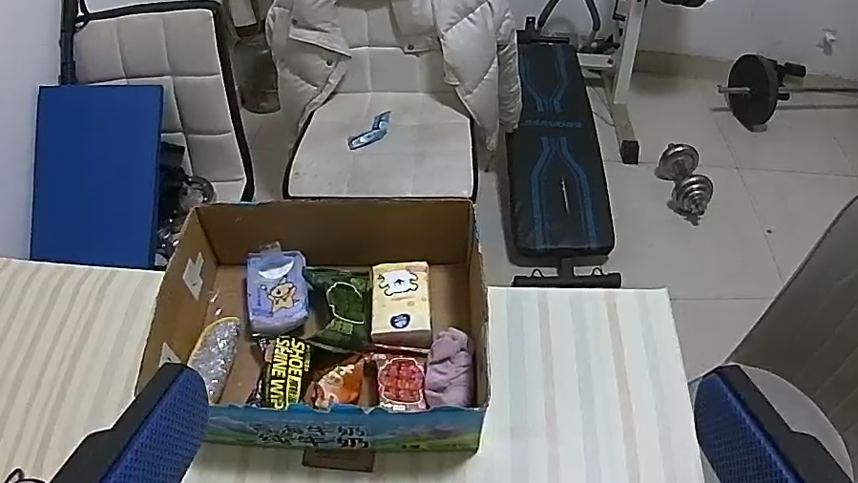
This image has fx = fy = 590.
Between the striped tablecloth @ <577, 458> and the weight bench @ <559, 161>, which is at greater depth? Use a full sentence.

Of the two, the striped tablecloth @ <577, 458> and the weight bench @ <559, 161>, the farther is the weight bench.

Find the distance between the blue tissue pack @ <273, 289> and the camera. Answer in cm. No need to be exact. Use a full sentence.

From the viewpoint of this photo, the blue tissue pack @ <273, 289> is 65 cm away.

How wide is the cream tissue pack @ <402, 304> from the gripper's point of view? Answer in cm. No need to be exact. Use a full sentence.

A grasp on the cream tissue pack @ <402, 304> requires a jaw opening of about 6 cm.

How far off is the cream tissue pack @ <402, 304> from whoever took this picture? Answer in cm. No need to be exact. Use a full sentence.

The range from the camera to the cream tissue pack @ <402, 304> is 62 cm.

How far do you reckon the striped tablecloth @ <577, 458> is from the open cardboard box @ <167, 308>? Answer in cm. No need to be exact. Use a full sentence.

The segment joining the striped tablecloth @ <577, 458> and the open cardboard box @ <167, 308> has a length of 46 cm.

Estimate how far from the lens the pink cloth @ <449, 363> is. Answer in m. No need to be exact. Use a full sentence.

In this image, the depth of the pink cloth @ <449, 363> is roughly 0.57 m.

